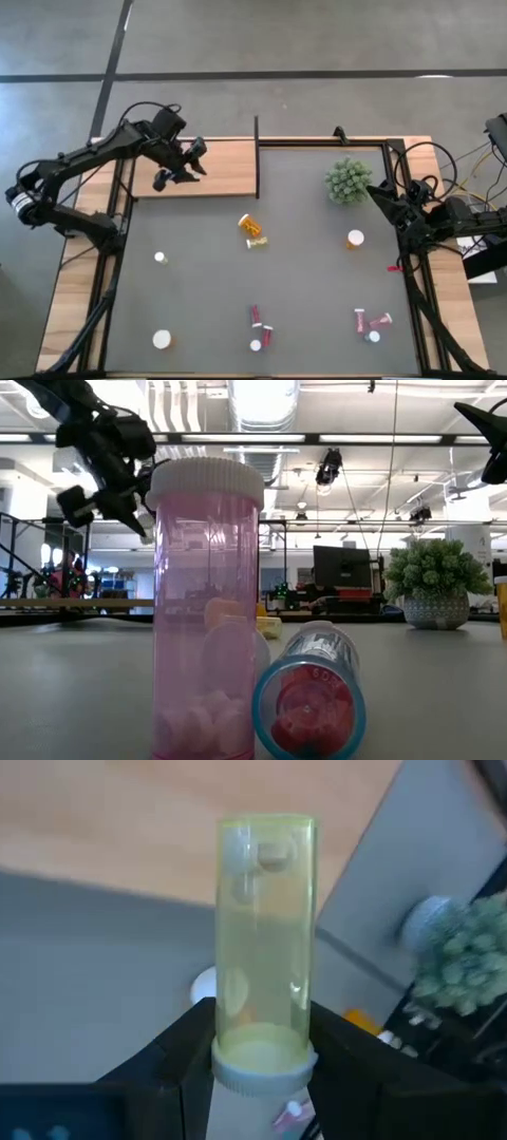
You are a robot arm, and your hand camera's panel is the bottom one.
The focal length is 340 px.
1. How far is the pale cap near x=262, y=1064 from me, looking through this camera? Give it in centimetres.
Maybe 7.8 centimetres.
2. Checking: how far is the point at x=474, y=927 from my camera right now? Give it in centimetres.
Approximately 41.2 centimetres.
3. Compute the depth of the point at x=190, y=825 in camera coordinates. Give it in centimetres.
It's 17.5 centimetres away.
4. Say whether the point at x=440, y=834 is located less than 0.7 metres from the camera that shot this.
Yes.
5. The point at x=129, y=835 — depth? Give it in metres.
Maybe 0.158 metres.
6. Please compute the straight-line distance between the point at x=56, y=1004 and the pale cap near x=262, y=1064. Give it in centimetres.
About 21.1 centimetres apart.
